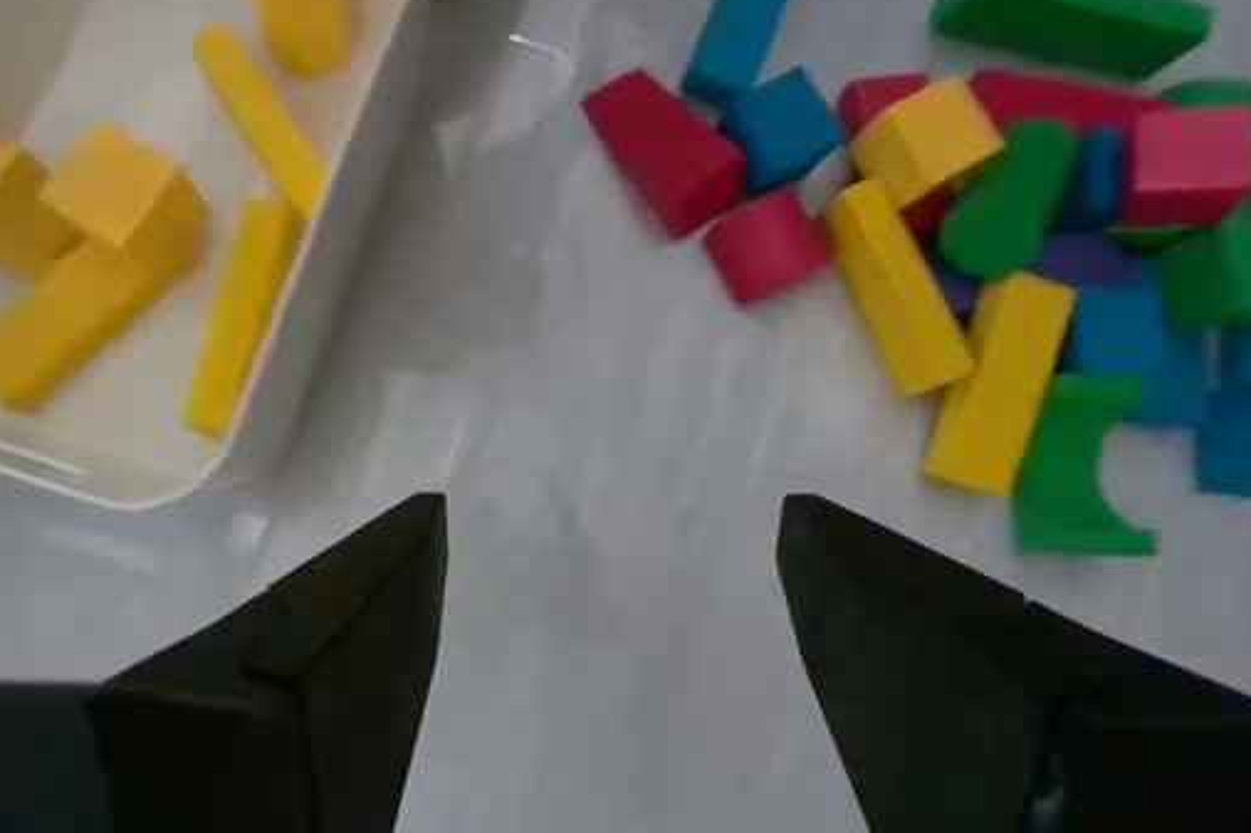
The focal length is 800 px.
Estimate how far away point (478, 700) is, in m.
0.26
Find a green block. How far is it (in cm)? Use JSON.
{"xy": [1039, 8], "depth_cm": 29.3}
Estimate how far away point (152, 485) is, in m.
0.25
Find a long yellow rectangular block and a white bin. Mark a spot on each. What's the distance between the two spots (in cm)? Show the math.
Long yellow rectangular block: at (1029, 305), depth ~ 26.5 cm
White bin: at (45, 53), depth ~ 27.5 cm
Offset in the image plane ~ 34.6 cm
Depth offset = 27.5 - 26.5 = 1.0 cm
Distance = sqrt(offset in the image plane**2 + depth offset**2) = sqrt(34.6**2 + 1.0**2) = 34.6 cm
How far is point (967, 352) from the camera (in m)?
0.27
